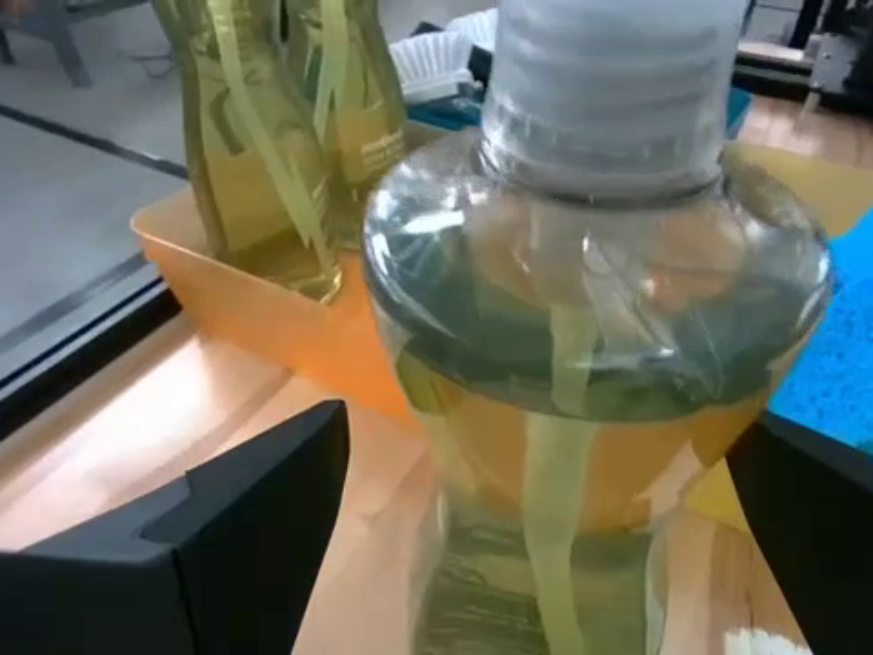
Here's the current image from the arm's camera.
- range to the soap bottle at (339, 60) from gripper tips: 29.6 cm.
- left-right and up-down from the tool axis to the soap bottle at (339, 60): Left: 9.9 cm, up: 8.6 cm.
